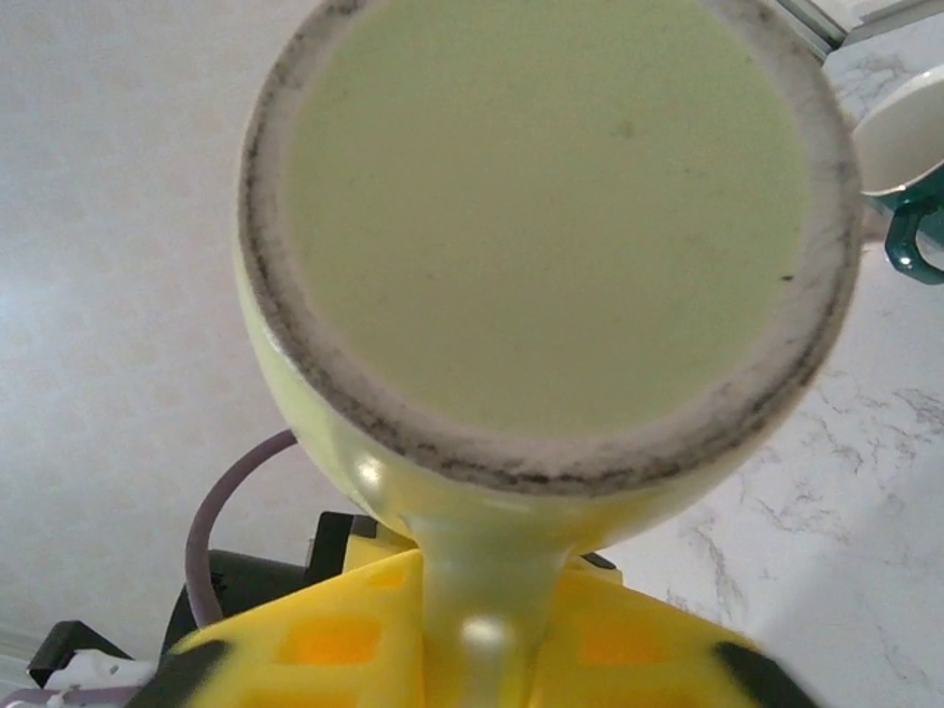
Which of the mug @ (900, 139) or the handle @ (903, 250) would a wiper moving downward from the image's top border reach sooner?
the mug
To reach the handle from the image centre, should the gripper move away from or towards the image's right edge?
towards
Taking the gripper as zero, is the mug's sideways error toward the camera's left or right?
right
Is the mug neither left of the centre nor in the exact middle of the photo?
yes
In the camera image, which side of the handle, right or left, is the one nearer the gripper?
left
